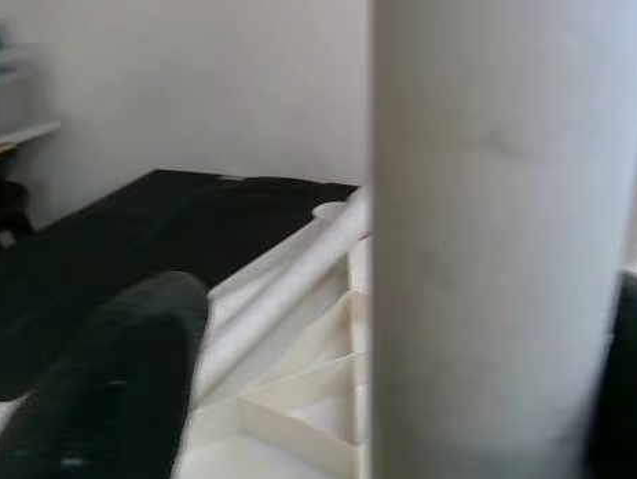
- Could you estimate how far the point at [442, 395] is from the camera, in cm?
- about 6.3 cm
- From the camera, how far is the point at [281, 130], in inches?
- about 30.9 in
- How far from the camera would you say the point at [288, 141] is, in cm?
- about 78.9 cm
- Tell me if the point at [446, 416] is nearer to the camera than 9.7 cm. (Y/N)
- Y
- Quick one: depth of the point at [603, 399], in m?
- about 0.069 m
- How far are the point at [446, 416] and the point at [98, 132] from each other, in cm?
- about 91.0 cm
